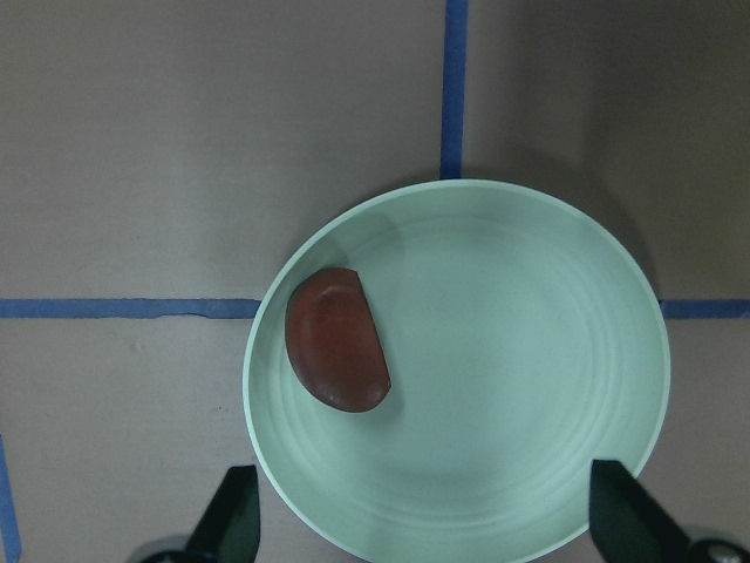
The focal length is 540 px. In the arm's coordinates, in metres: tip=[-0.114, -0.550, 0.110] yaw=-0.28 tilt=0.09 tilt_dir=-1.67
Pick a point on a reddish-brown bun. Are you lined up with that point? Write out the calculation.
Reddish-brown bun: at (336, 357)
Where the gripper would land: (401, 355)
Error right in the image ≈ -0.029 m
Error up in the image ≈ 0.013 m
Image right, in the arm's axes = (cos(yaw), sin(yaw)) = (cos(-0.28), sin(-0.28)) = (0.961, -0.276)
Image up, in the arm's axes = (-sin(yaw), cos(yaw)) = (0.276, 0.961)
Move = error right × image right + error up × image up = -0.029 × (0.961, -0.276) + 0.013 × (0.276, 0.961) = (-0.024, 0.020) m
Goal = tip + move = (-0.114, -0.550) + (-0.024, 0.020) = (-0.138, -0.530) m
Length of the move = √((-0.024)² + 0.020²) = 0.031 m
Lined up (within 0.02 m)? 0.031 ≥ 0.02, so no
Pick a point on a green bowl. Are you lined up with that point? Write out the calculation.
Green bowl: at (527, 352)
Where the gripper would land: (401, 355)
Error right in the image ≈ 0.064 m
Error up in the image ≈ 0.000 m
Image right, in the arm's axes = (cos(yaw), sin(yaw)) = (cos(-0.28), sin(-0.28)) = (0.961, -0.276)
Image up, in the arm's axes = (-sin(yaw), cos(yaw)) = (0.276, 0.961)
Move = error right × image right + error up × image up = 0.064 × (0.961, -0.276) + 0.000 × (0.276, 0.961) = (0.062, -0.018) m
Goal = tip + move = (-0.114, -0.550) + (0.062, -0.018) = (-0.052, -0.568) m
Length of the move = √(0.062² + (-0.018)²) = 0.065 m
Lined up (within 0.02 m)? 0.065 ≥ 0.02, so no
